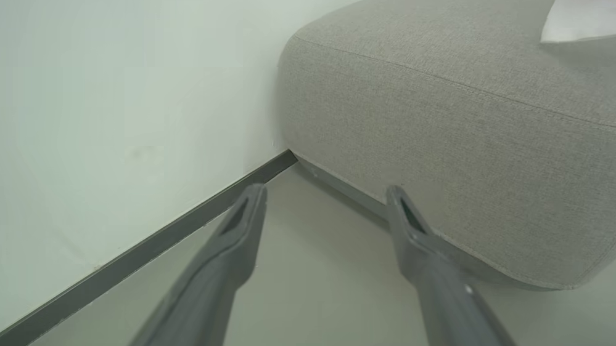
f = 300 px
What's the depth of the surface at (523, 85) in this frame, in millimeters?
Around 299 mm.
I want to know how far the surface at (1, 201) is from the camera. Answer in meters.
The surface at (1, 201) sits about 0.365 m away.
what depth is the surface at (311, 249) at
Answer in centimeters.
It's about 54.5 cm away.
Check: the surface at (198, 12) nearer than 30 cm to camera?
No
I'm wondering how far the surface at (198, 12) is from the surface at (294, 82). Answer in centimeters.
Close to 17.1 cm.
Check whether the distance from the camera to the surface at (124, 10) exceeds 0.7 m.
No
